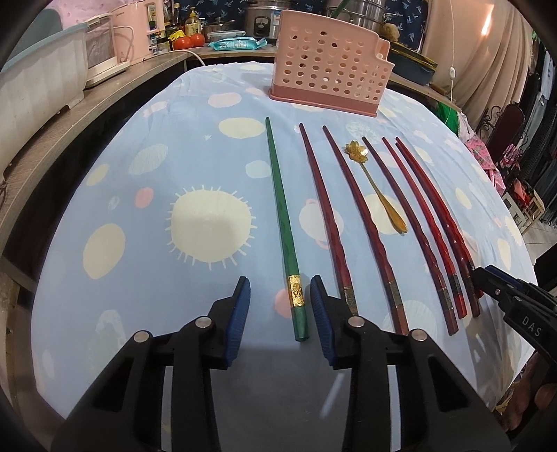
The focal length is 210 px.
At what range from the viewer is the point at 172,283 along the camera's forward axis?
0.119m

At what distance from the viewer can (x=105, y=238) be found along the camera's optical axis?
129mm

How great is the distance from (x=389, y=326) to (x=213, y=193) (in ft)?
0.532

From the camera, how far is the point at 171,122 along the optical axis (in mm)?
228

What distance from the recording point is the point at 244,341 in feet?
0.347

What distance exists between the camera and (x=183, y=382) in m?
0.044

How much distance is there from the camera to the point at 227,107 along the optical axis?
0.254m

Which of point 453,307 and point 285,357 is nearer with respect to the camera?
point 285,357

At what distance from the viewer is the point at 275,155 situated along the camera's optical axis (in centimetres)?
20.0

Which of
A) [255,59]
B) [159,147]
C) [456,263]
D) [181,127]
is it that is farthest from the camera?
[255,59]

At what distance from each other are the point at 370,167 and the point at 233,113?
181 mm

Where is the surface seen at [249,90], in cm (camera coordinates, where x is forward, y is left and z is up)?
(29.7, 4.8, 21.9)

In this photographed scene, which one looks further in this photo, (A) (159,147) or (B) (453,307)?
(A) (159,147)

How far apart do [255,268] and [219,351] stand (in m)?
0.074

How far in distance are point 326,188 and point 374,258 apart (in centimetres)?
7.4

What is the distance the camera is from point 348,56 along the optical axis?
22.2 centimetres

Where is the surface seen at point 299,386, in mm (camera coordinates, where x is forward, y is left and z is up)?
(93, -11, -88)
